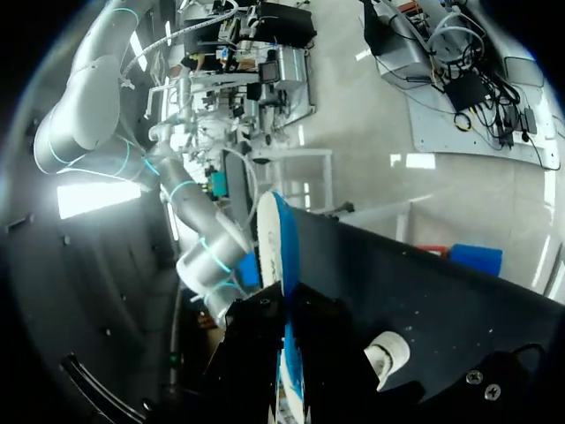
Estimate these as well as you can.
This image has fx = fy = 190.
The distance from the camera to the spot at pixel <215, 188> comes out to 273 cm.
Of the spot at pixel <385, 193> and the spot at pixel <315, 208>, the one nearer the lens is the spot at pixel <385, 193>.
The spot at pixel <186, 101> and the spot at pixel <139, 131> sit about 333 cm from each other.
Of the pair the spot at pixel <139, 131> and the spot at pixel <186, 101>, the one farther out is the spot at pixel <139, 131>.
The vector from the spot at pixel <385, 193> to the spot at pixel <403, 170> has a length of 20 cm.
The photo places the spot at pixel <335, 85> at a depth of 117 cm.
